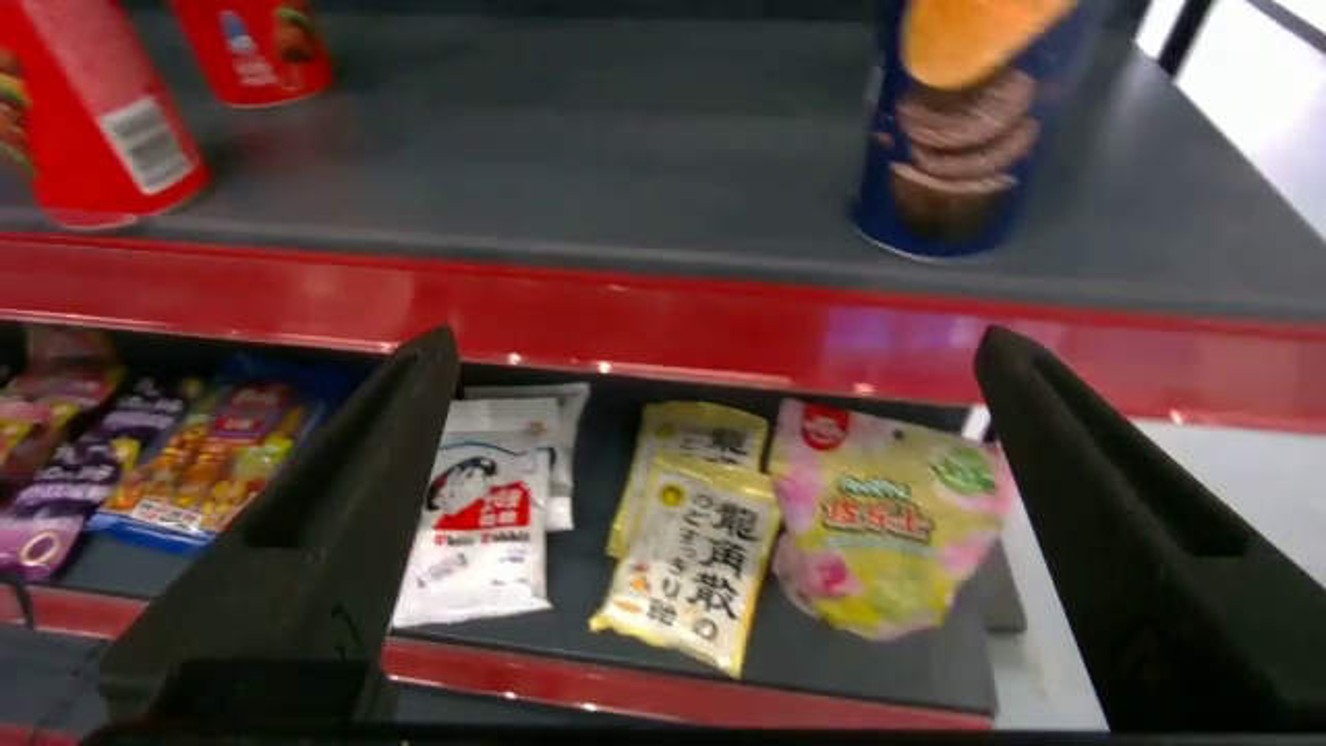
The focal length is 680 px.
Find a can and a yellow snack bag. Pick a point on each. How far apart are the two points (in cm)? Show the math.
Can: at (255, 38), depth ≈ 36.6 cm
Yellow snack bag: at (684, 591), depth ≈ 60.2 cm
Gap across the image ≈ 44.3 cm
Depth gap = 60.2 − 36.6 = 23.6 cm
Total distance = √(gap across the image² + depth gap²) = √(44.3² + 23.6²) = 50.2 cm
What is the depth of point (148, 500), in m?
0.672
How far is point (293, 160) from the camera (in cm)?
33.5
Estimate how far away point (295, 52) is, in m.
0.381
